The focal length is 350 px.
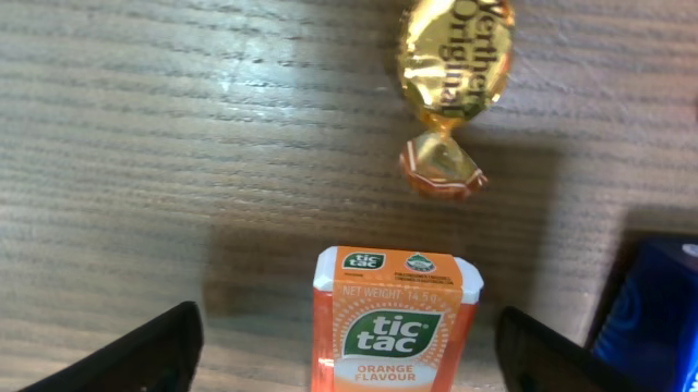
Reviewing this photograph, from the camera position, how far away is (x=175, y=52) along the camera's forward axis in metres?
0.075

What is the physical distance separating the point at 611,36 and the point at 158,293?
0.123m

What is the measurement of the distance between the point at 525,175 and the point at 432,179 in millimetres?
25

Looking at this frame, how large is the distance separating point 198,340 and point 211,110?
6.5 centimetres

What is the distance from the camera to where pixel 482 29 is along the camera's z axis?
66 millimetres

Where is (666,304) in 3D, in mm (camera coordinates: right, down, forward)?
(73, 24, 79)

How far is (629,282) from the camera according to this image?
9.0 centimetres

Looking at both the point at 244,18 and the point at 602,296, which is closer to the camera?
the point at 244,18

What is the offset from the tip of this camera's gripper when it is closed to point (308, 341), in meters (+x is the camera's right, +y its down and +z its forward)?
(-0.010, 0.007, 0.007)

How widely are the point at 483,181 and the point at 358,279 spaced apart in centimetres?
3.6

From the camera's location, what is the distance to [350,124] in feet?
0.259

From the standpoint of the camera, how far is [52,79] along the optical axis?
7.6 centimetres

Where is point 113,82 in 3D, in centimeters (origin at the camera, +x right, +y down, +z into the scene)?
(-4.9, -2.5, 7.6)

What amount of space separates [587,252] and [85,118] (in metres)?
0.125

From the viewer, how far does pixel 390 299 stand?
3.17 inches

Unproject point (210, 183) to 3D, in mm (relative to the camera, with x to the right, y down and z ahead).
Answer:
(-31, -3, 85)

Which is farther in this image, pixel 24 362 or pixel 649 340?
pixel 24 362

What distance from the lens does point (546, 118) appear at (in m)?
0.078

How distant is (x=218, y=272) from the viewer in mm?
94

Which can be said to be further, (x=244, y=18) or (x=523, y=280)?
(x=523, y=280)

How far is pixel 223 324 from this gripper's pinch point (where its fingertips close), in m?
0.034

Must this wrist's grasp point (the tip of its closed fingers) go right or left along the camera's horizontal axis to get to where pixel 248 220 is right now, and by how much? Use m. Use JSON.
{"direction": "left", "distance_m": 0.023}

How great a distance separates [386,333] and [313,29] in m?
0.070

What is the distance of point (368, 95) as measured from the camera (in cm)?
7.7
